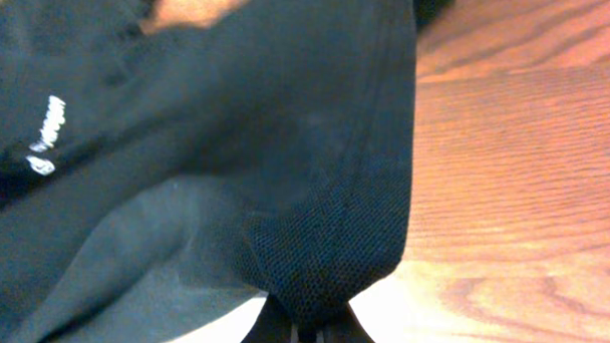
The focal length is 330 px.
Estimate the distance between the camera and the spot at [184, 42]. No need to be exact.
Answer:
Roughly 31 cm.
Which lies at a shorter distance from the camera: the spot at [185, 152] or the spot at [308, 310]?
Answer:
The spot at [308, 310].
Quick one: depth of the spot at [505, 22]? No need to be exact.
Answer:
Roughly 27 cm.
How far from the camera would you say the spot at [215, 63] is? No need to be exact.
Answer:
Roughly 30 cm.
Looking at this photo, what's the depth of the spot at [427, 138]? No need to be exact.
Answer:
Roughly 29 cm.
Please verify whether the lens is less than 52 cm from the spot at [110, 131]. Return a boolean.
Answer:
True
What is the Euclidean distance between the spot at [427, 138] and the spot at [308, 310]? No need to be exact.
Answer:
Roughly 26 cm.
